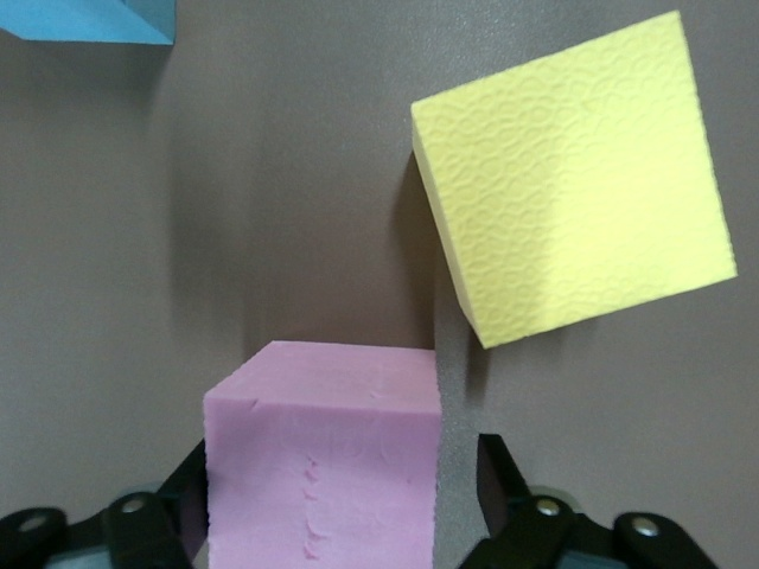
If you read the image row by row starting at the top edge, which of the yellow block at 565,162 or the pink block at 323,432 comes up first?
the yellow block
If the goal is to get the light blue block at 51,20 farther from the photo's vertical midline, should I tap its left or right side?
right
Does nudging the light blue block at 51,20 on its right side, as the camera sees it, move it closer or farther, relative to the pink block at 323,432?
farther
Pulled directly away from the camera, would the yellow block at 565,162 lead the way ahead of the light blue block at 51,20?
no
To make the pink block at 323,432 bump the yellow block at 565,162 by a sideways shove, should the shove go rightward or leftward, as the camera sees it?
rightward
